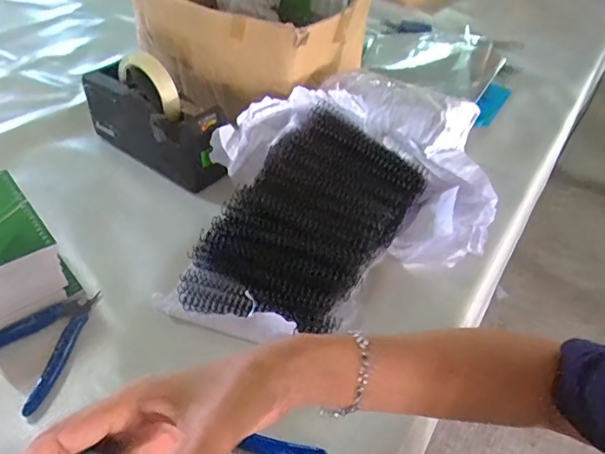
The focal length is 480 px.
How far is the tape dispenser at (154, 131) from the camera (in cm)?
61.6
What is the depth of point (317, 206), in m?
0.512
